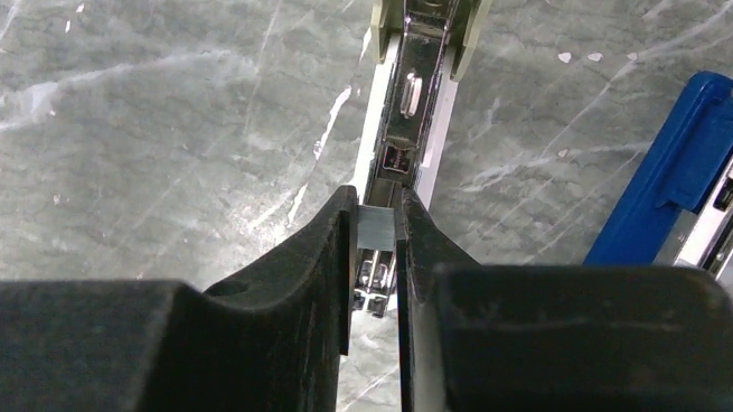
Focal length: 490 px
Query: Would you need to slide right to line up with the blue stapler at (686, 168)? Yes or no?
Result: Yes
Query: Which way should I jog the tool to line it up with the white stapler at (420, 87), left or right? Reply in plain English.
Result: To grasp the white stapler at (420, 87), the jaws have to slide right.
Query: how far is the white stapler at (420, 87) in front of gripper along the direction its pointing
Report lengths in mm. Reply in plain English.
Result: Along where the gripper points, the separation between its tips and the white stapler at (420, 87) is 24 millimeters.
